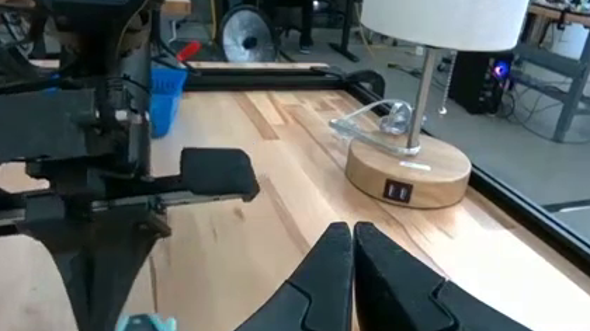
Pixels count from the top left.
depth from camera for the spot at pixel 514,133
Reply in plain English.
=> The z-distance from the camera to the spot at pixel 514,133 is 311.5 cm.
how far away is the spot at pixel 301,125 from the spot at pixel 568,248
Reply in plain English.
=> The distance separating the spot at pixel 568,248 and the spot at pixel 301,125 is roughly 36.6 cm.
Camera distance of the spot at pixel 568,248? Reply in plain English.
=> In camera coordinates, the spot at pixel 568,248 has a depth of 40.2 cm.
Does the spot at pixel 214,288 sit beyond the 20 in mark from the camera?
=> No
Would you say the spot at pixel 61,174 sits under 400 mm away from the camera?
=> Yes
